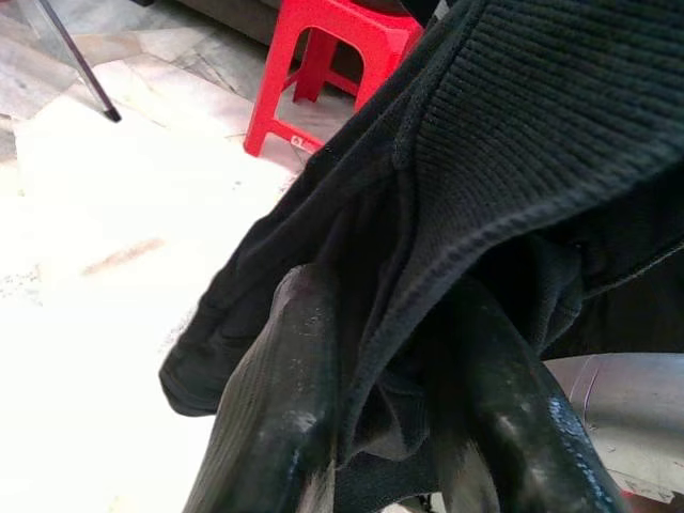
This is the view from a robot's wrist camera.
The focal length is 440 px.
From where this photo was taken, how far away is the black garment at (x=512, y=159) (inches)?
2.3
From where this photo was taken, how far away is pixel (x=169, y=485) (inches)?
25.5
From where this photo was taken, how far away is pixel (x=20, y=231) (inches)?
31.8
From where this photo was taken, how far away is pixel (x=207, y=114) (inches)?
45.2
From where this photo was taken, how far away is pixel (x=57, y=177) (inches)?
35.3
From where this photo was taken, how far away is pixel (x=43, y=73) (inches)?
41.6
